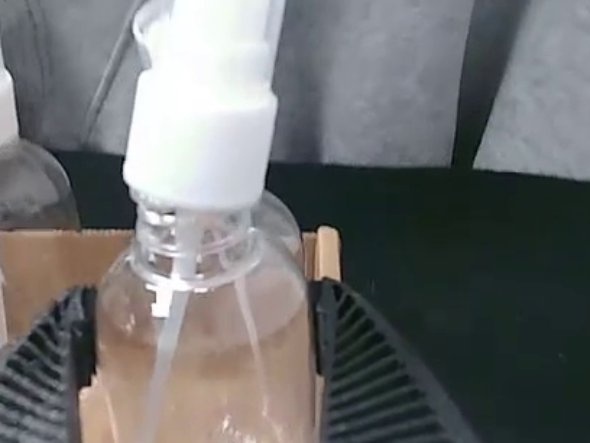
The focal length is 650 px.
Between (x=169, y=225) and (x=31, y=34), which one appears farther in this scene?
(x=31, y=34)

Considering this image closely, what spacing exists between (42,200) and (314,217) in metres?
0.135

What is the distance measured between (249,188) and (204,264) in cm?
1.5

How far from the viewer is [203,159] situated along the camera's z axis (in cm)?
9.6

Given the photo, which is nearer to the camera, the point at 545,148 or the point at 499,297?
the point at 499,297

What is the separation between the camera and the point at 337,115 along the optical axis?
12.95 inches

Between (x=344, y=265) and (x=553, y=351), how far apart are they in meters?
0.080

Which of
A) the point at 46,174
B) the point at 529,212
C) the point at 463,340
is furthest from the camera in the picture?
the point at 529,212

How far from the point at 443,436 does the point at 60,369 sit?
52 mm

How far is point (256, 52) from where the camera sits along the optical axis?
9.2cm

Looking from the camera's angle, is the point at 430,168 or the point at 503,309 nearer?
the point at 503,309

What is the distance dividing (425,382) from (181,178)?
0.148 feet

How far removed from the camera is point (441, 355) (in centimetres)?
23.7

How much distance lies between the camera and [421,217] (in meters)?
0.295

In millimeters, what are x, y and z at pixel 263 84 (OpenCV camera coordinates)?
(-5, -20, 96)

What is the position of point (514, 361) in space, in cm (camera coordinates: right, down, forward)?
(7.4, 4.7, 23.5)

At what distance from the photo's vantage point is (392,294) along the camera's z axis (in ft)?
0.852

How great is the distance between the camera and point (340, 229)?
290 millimetres

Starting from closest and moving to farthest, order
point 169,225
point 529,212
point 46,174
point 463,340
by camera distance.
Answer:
1. point 169,225
2. point 46,174
3. point 463,340
4. point 529,212

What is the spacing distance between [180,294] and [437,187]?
0.728 feet

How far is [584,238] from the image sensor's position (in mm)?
282

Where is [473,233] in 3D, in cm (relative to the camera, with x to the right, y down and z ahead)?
(7.4, 0.5, 28.5)

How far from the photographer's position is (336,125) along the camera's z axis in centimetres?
33.2
